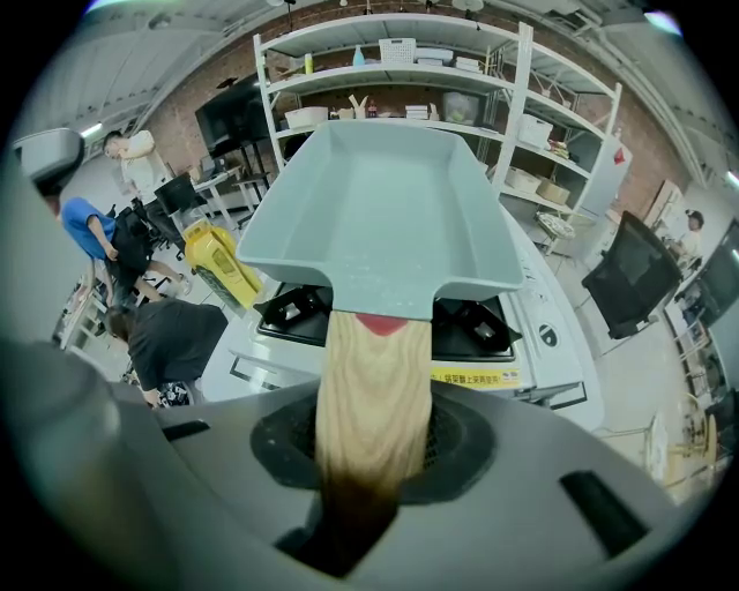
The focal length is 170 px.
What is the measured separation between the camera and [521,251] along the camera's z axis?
0.337 metres

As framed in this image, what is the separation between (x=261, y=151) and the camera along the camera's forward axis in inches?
68.91

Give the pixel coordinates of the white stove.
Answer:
(545, 338)

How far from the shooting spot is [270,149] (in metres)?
1.736

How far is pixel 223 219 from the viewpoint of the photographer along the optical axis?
2.411m

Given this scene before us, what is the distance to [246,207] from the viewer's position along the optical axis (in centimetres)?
243.3

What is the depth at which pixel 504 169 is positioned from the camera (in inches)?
41.51

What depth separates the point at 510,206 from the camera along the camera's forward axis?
1698mm
